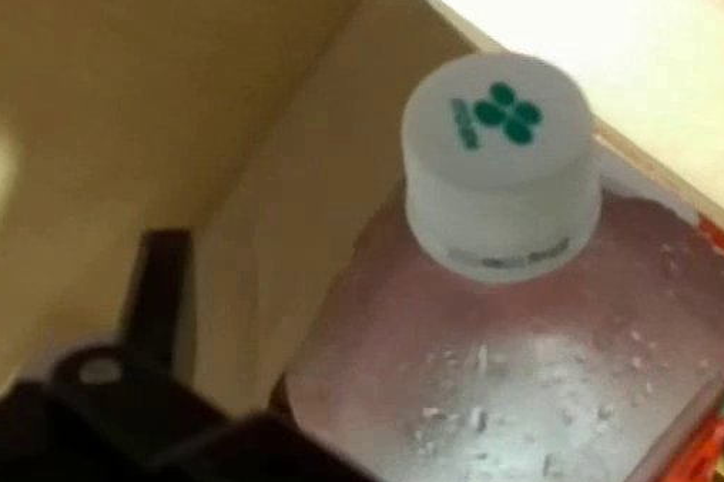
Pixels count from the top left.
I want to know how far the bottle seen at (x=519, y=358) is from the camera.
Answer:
0.172 m
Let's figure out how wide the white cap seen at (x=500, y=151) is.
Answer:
0.030 m
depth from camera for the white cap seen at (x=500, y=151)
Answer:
0.163 m
